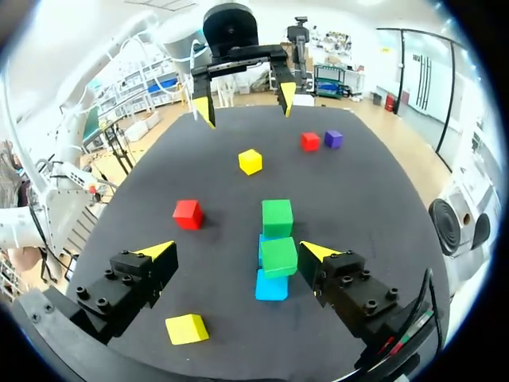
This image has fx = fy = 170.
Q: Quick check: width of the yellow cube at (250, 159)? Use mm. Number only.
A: 45
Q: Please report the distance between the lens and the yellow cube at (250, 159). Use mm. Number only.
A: 286
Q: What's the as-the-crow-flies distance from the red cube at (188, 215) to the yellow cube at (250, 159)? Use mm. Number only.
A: 141
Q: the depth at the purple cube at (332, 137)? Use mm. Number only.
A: 323
